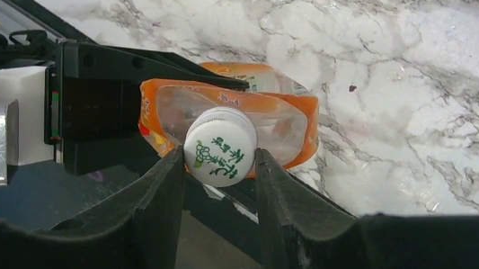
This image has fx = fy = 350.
I'm curious how wide the white cap is.
Answer: It measures about 2.9 centimeters.
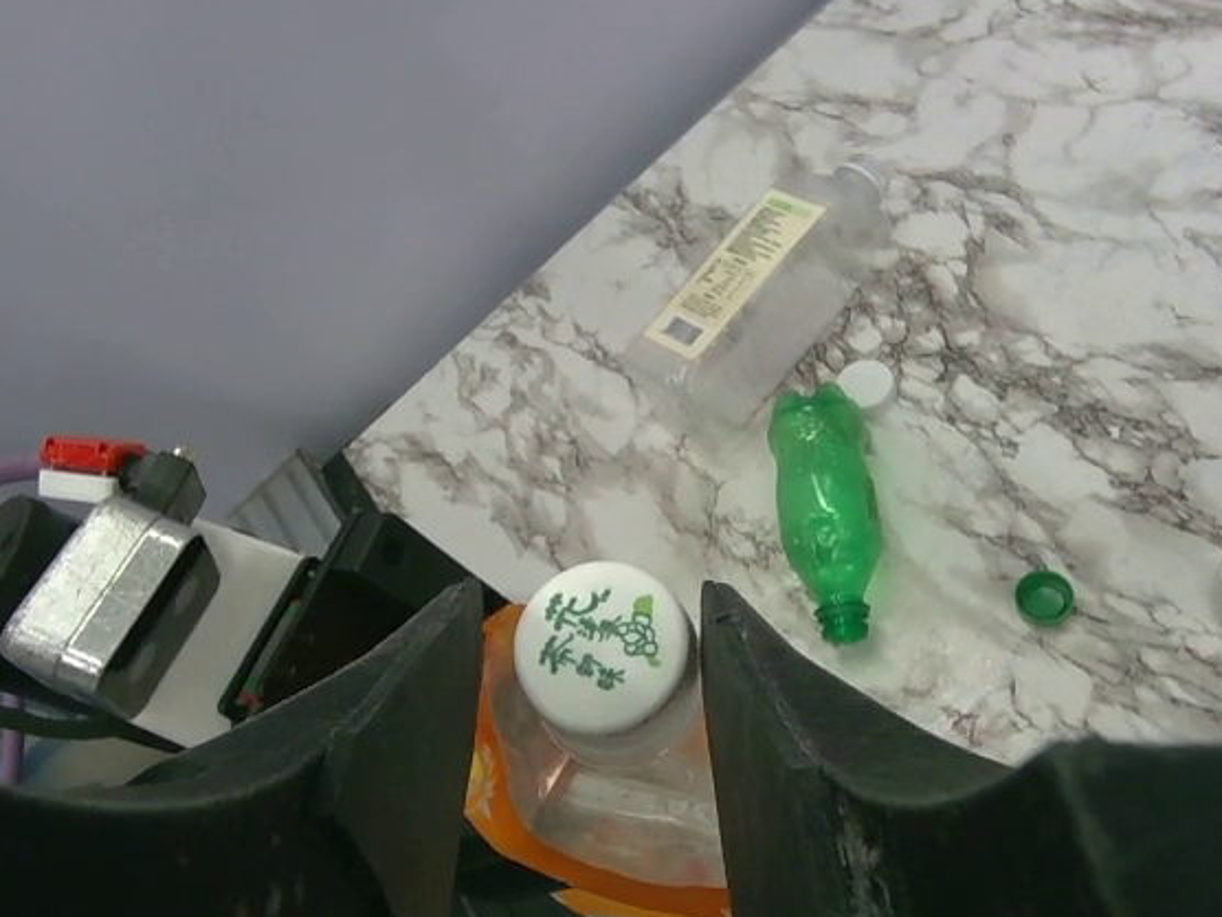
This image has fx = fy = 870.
I'm curious how wide the slim green bottle is.
Answer: It measures about 5.5 centimeters.
